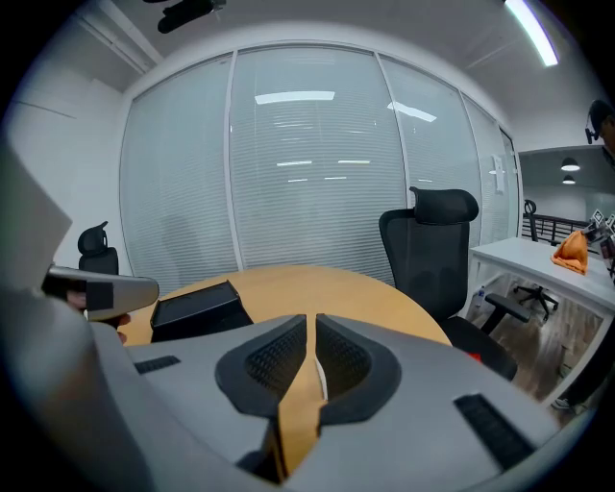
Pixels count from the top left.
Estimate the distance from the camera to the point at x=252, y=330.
7.7 cm
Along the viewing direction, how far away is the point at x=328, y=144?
71.0 cm
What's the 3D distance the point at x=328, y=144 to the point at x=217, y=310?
89.1 cm
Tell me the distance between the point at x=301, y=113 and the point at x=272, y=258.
84.8 cm
